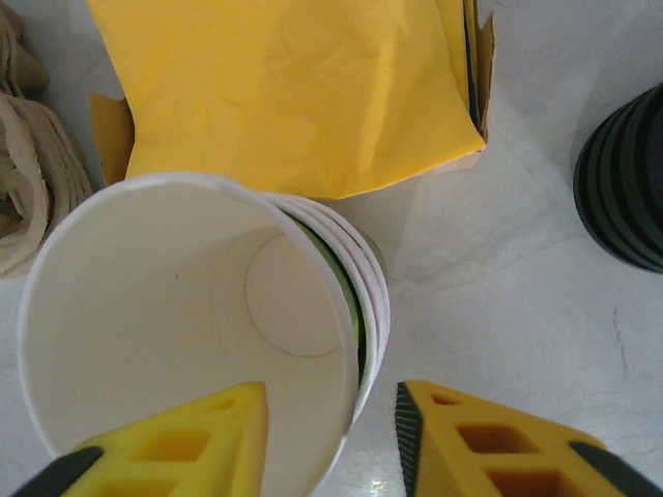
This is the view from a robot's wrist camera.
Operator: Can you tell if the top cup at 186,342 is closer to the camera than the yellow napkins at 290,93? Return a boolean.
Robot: True
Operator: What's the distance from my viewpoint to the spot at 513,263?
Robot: 23.5 cm.
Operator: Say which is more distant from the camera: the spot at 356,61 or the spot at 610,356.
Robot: The spot at 610,356.
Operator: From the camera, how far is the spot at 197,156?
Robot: 21.8 cm.
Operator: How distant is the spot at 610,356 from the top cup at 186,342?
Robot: 22.6 cm.
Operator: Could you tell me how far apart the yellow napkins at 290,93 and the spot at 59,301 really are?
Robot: 14.5 cm.
